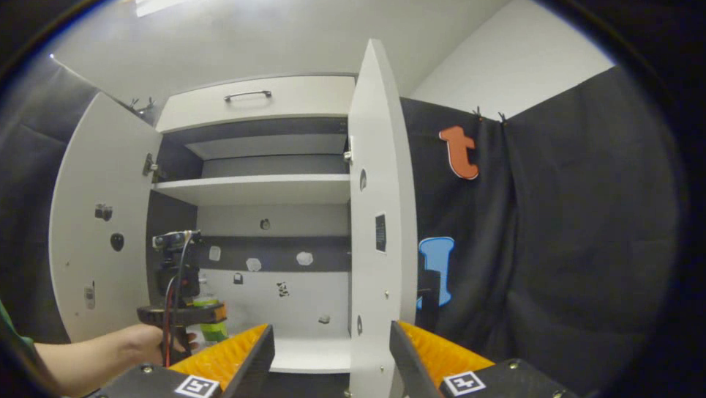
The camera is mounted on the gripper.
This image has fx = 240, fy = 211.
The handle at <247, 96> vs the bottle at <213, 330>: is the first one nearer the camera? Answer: no
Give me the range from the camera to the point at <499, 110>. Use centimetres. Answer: 116.0 centimetres
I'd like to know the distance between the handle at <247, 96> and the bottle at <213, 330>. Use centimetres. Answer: 58.3 centimetres
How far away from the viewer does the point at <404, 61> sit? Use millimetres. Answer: 1860 millimetres
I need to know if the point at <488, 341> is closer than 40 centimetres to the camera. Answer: no
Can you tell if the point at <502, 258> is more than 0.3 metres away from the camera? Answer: yes
